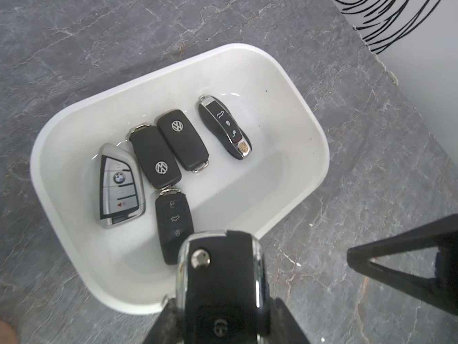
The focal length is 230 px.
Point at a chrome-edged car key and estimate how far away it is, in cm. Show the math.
Position in the image: (215, 115)
Endpoints: (201, 96), (246, 156)
Size in pixels = √((246 - 201)² + (156 - 96)²) = 75 px
Physical size ≈ 8.5 cm
Depth = focal length × physical size / size in pixels = 230 × 8.5 / 75 = 26.1 cm
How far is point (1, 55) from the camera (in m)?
0.238
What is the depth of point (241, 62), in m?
0.249
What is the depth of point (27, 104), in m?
0.233
